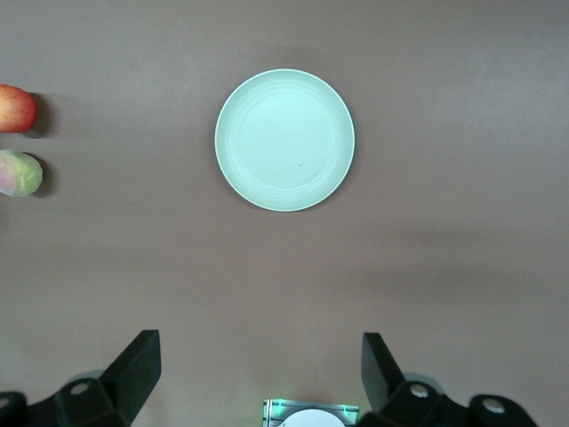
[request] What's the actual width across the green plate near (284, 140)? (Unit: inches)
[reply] 9.0
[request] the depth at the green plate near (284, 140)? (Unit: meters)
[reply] 0.569
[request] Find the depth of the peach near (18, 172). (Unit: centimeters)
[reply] 55.0
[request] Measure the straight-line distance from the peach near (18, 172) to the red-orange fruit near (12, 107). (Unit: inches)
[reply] 4.0
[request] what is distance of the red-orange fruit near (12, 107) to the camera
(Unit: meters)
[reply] 0.521
